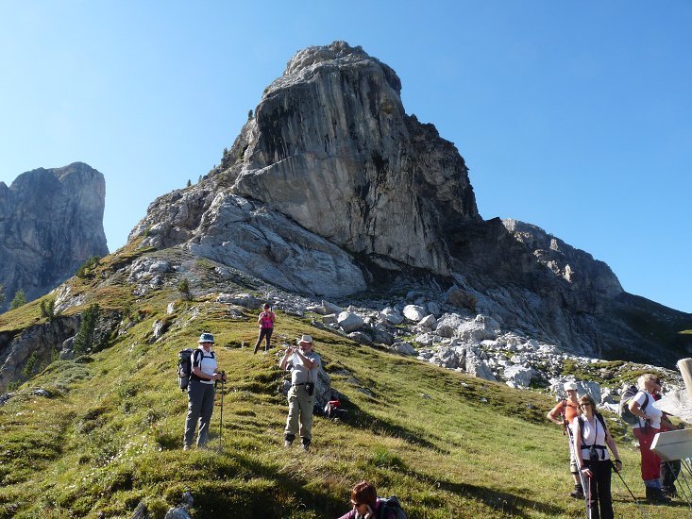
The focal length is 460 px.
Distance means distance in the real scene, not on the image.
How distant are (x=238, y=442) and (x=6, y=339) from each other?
200ft

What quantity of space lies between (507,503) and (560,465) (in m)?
9.16

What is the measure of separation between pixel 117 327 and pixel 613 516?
47911 mm

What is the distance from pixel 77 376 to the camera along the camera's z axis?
32125mm

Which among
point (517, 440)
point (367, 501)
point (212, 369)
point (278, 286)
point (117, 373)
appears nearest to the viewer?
point (367, 501)

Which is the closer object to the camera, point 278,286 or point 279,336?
point 279,336

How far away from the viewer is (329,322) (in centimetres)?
5138

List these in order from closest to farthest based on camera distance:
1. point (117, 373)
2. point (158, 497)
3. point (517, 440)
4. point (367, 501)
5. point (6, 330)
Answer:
point (367, 501) → point (158, 497) → point (517, 440) → point (117, 373) → point (6, 330)

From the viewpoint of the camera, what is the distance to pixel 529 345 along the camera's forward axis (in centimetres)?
5862

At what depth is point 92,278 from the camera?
7344cm

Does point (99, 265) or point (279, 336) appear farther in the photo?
point (99, 265)

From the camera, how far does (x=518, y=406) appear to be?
31.2 meters

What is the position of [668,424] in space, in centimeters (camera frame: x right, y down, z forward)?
(781, 398, 1114)

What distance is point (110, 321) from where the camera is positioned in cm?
4950

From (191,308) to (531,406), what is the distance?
28026 millimetres

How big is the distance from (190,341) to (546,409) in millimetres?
24298

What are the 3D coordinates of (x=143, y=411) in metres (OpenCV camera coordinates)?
(-6.95, 5.22, 15.78)

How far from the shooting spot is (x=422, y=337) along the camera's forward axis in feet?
179

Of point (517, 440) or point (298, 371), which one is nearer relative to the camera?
point (298, 371)

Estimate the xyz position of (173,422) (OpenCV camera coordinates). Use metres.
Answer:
(-4.85, 4.57, 12.93)

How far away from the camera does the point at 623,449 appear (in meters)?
22.8

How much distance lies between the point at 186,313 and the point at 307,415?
28856 mm

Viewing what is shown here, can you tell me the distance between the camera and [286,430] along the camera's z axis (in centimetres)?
1123
